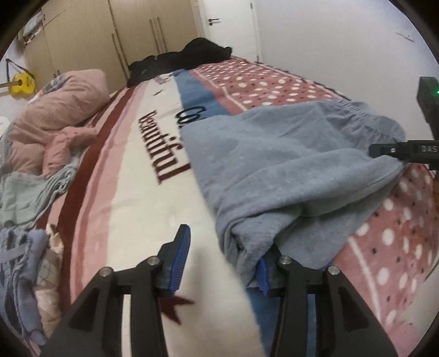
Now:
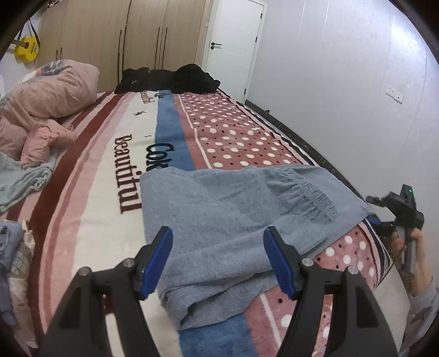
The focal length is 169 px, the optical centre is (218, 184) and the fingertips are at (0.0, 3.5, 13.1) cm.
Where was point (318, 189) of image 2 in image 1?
[377, 116]
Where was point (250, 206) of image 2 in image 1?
[315, 139]
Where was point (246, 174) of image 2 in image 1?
[301, 106]
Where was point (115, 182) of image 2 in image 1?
[146, 155]
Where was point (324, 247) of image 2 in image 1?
[397, 181]
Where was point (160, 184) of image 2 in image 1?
[205, 128]
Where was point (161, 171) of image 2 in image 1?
[202, 120]
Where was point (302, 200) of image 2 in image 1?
[365, 130]
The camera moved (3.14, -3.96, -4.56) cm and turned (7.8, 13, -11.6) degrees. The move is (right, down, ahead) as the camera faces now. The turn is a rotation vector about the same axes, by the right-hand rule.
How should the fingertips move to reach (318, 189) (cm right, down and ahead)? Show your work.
Same point in image 1: (377, 116)
Lens distortion: too large to triangulate
Estimated depth ~ 25.1 cm
Right of the camera ~ 17.0 cm
Down from the camera ~ 0.9 cm
Offset = (right, down, depth) - fingertips = (17.0, 0.9, 25.1) - (0.0, 3.5, 13.1) = (17.0, -2.6, 12.0) cm
Would closing now pinch that exact spot? no
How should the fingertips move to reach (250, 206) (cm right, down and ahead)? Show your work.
Same point in image 1: (315, 139)
Lens distortion: too large to triangulate
Estimated depth ~ 24.8 cm
Right of the camera = (x - centre x) * depth / focal length = (250 - 218) * 24.8 / 169 = 4.7 cm
Down from the camera = (y - centre y) * depth / focal length = (206 - 184) * 24.8 / 169 = 3.2 cm
Offset = (right, down, depth) - fingertips = (4.7, 3.2, 24.8) - (0.0, 3.5, 13.1) = (4.7, -0.3, 11.7) cm
Would closing now pinch that exact spot? no
